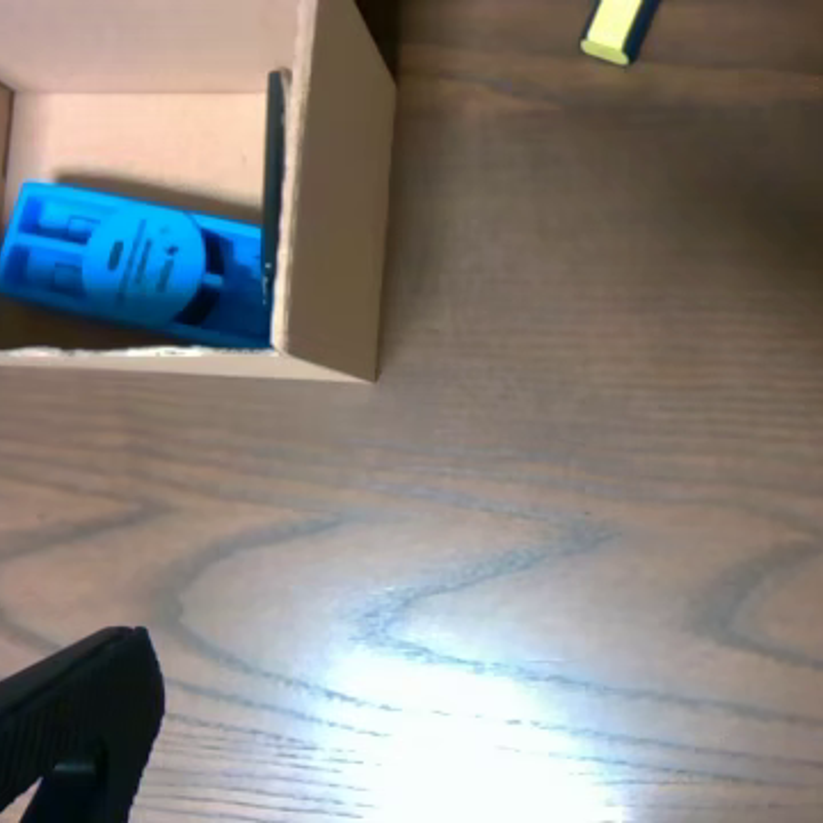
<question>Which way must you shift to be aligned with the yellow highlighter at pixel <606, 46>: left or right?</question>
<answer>Right.</answer>
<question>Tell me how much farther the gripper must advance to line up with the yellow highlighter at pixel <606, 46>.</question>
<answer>0.270 m.</answer>
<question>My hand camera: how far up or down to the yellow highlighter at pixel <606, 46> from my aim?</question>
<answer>0.080 m up.</answer>
